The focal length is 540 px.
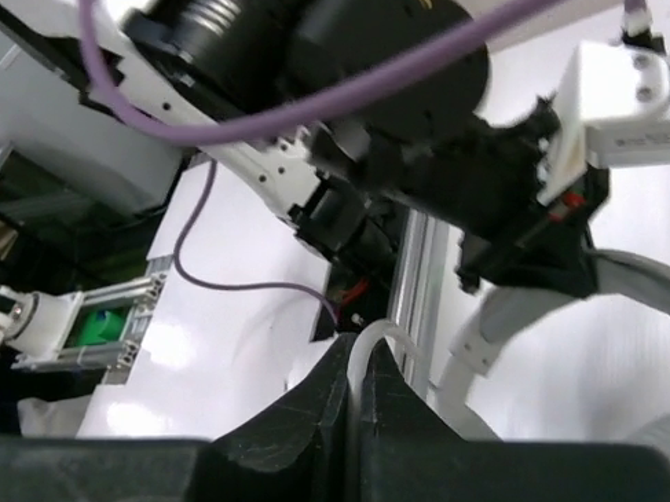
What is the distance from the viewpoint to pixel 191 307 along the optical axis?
0.863 meters

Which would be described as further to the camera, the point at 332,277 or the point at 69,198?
the point at 69,198

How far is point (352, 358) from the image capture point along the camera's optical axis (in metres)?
0.120

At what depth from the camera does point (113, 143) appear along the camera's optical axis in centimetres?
279.2

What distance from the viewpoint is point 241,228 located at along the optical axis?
2.908 feet

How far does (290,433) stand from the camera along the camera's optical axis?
79mm

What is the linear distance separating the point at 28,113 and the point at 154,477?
9.565ft

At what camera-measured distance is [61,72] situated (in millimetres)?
430

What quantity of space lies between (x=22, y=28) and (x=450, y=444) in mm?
455

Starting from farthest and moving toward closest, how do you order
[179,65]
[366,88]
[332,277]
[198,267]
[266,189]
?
[198,267] → [332,277] → [266,189] → [179,65] → [366,88]

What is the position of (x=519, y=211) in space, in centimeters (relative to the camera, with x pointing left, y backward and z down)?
(-9.3, -26.7, -2.0)

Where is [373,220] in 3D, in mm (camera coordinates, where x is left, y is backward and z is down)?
(-44, -604, -33)

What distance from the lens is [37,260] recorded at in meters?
2.495

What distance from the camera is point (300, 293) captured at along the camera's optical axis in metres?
0.712

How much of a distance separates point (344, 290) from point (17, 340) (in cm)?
65.7

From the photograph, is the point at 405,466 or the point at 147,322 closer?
the point at 405,466

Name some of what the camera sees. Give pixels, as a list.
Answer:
- cable [374,339]

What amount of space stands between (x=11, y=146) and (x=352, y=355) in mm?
3093
